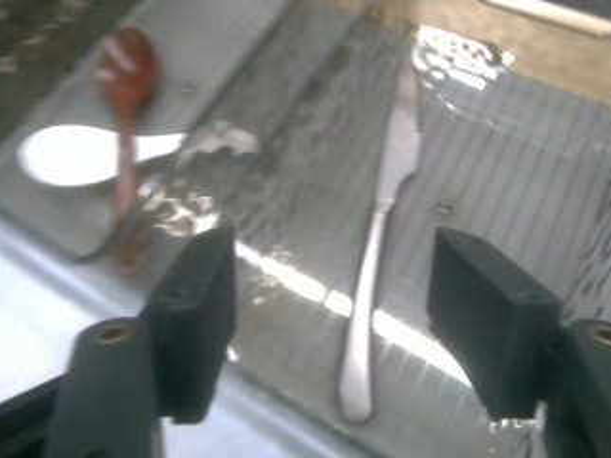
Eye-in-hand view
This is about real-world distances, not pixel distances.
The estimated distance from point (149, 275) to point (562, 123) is 25.2 cm.
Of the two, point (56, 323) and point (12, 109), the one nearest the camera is point (56, 323).
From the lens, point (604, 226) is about 21.6 cm away.
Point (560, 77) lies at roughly 26.5 cm from the camera.
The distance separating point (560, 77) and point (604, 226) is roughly 10.7 cm.
